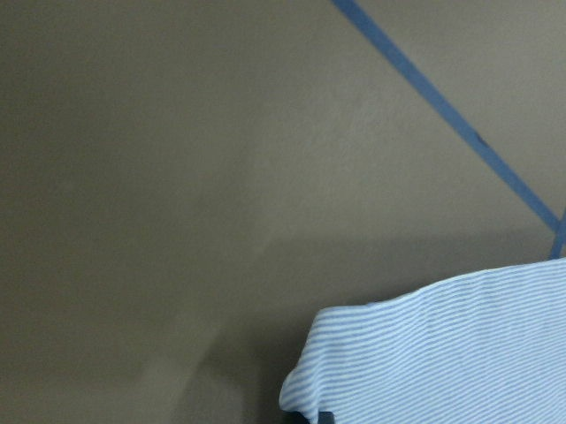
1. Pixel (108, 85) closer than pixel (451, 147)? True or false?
True.
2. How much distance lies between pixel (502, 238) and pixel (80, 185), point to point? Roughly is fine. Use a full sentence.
Going straight from pixel (502, 238) to pixel (80, 185) covers 0.23 m.
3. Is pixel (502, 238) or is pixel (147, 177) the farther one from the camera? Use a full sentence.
Looking at pixel (502, 238) and pixel (147, 177), the one further back is pixel (502, 238).
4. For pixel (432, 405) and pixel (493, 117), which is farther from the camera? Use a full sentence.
In terms of distance to the camera, between pixel (432, 405) and pixel (493, 117) the larger belongs to pixel (493, 117).
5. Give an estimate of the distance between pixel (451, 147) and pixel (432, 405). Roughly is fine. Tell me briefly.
Straight-line distance, pixel (451, 147) to pixel (432, 405): 0.13 m.
